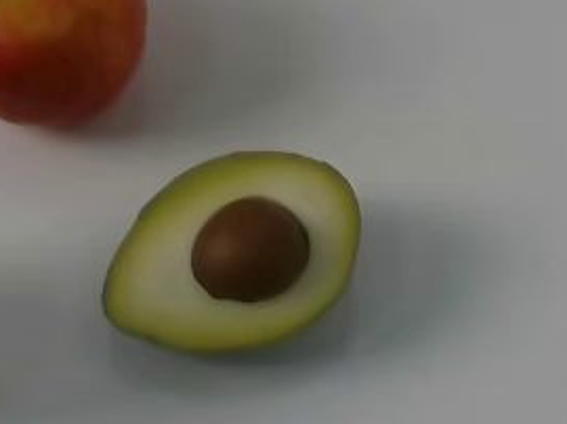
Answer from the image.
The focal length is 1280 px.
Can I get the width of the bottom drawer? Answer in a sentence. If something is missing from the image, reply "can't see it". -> can't see it
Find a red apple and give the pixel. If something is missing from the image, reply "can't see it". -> (36, 11)
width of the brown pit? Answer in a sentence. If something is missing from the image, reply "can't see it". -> It measures about 39 mm.
